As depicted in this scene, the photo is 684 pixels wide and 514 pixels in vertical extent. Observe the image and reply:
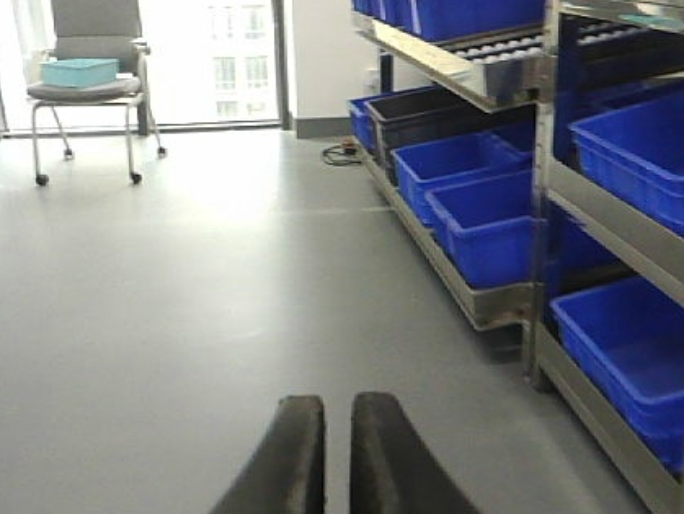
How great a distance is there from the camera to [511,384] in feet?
6.61

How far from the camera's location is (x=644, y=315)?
5.922 ft

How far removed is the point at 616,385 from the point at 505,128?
4.590ft

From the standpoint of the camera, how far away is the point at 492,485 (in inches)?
64.79

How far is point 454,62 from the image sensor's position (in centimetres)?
202.6

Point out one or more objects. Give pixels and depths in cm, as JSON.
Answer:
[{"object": "chair", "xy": [92, 51], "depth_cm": 411.3}]

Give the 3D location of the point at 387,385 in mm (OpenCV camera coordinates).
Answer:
(114, 323, 2022)

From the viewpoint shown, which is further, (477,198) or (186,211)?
(186,211)

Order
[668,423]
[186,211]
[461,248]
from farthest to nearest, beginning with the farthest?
1. [186,211]
2. [461,248]
3. [668,423]

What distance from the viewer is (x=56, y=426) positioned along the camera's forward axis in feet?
6.21

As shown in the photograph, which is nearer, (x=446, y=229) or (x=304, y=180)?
(x=446, y=229)

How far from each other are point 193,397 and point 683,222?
1.22m

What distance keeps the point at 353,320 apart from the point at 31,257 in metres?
1.31

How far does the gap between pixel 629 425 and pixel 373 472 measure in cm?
154.6

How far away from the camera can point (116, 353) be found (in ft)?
7.31

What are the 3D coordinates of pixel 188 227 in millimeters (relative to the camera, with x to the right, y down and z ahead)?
(-612, -117, 3213)

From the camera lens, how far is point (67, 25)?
4.08 m

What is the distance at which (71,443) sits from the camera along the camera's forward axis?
1.83 metres
